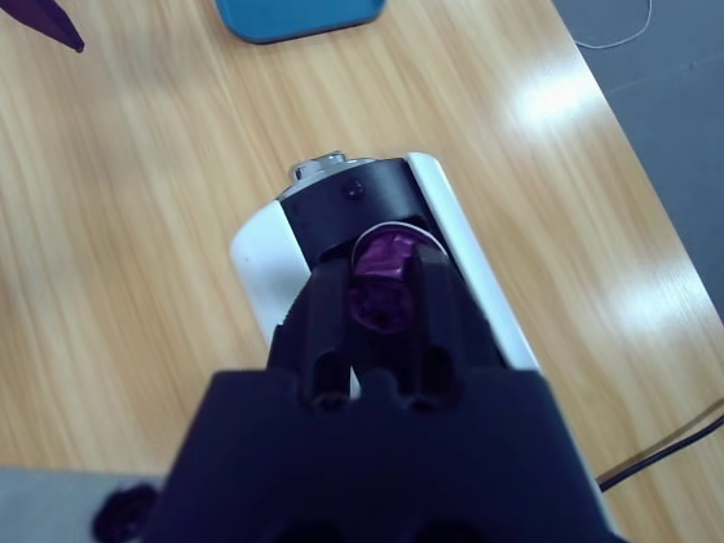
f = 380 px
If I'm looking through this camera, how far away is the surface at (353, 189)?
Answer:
136mm.
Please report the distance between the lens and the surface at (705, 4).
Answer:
1447mm.
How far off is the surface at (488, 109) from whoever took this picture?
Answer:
397mm.
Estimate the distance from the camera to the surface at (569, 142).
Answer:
400mm.
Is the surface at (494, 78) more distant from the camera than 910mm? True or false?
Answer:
False.
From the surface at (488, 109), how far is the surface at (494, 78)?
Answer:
37mm.
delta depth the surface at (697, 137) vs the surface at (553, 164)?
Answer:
926mm.
